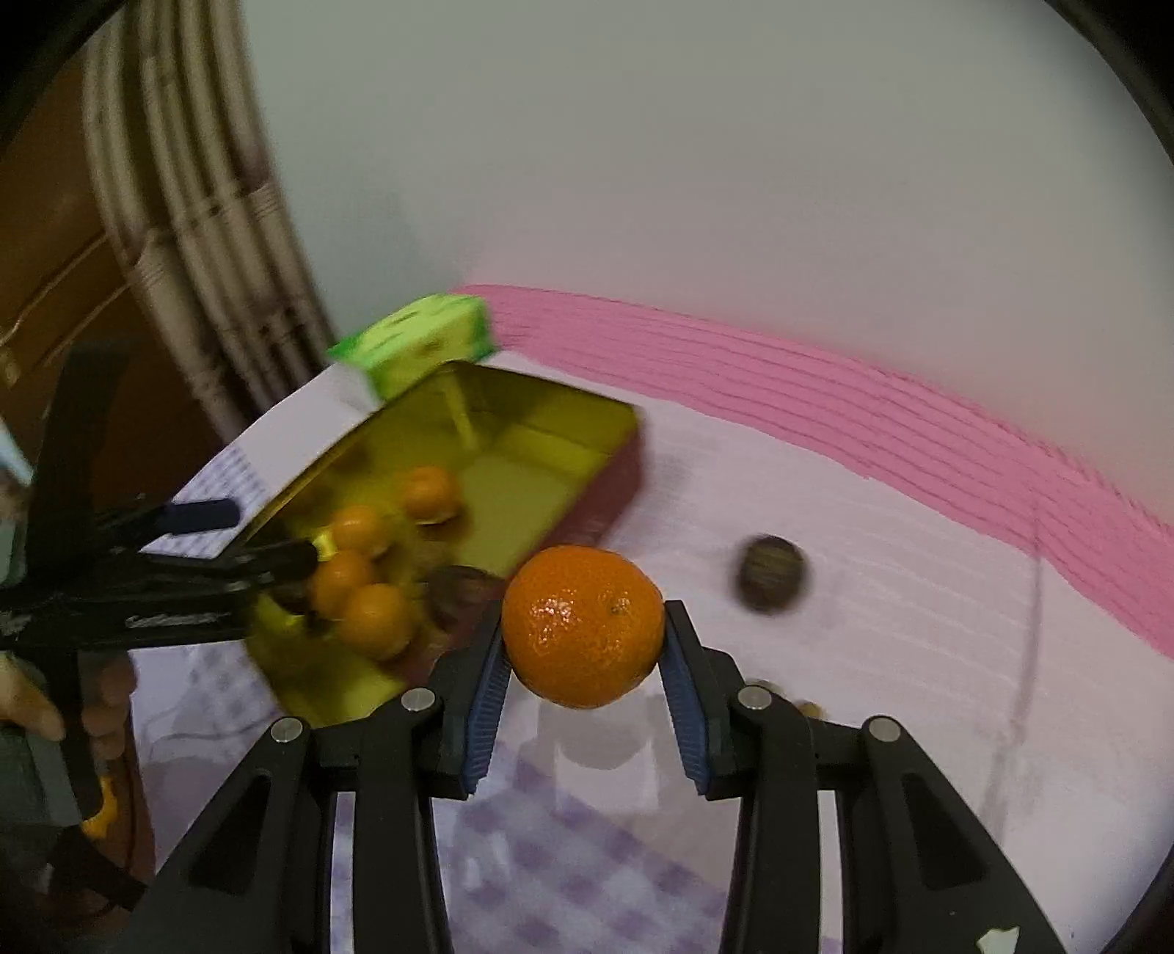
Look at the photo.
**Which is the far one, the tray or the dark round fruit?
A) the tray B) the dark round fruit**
A)

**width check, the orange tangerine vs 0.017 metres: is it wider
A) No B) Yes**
B)

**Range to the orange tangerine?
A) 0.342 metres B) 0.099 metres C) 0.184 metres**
B)

